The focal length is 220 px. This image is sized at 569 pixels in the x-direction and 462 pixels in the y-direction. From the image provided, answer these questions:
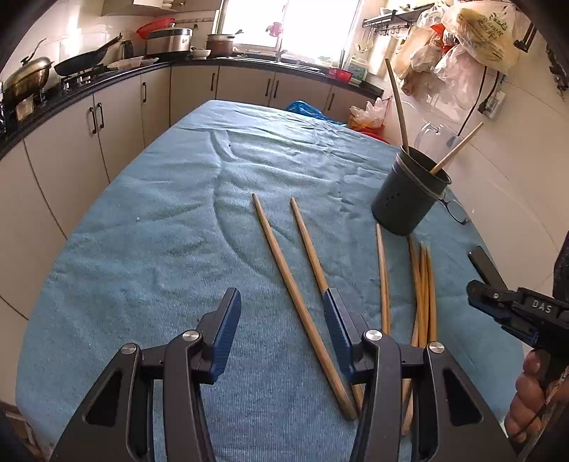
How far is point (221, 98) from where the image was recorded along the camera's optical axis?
3.955 ft

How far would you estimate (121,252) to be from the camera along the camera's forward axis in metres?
0.16

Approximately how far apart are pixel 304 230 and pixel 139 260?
0.530 feet

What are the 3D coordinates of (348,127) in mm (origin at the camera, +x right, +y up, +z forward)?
(391, 653, 1143)

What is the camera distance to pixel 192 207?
21.7cm

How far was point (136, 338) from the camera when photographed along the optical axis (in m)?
0.12

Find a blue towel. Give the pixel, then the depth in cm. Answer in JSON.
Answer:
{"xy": [160, 231], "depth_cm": 18.6}

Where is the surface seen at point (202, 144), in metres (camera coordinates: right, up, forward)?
(-0.127, 0.146, 0.308)

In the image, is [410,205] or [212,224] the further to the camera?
[410,205]

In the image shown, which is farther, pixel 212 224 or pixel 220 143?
pixel 220 143

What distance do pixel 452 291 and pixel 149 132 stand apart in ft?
5.16

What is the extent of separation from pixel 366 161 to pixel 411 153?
0.16 m

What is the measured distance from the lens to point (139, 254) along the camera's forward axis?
163mm

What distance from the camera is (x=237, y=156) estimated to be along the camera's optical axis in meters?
0.30

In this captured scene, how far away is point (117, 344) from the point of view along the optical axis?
0.11 metres

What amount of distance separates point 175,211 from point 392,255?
25.1cm

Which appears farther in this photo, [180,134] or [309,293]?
[180,134]

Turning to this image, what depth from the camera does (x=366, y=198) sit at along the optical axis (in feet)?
1.01
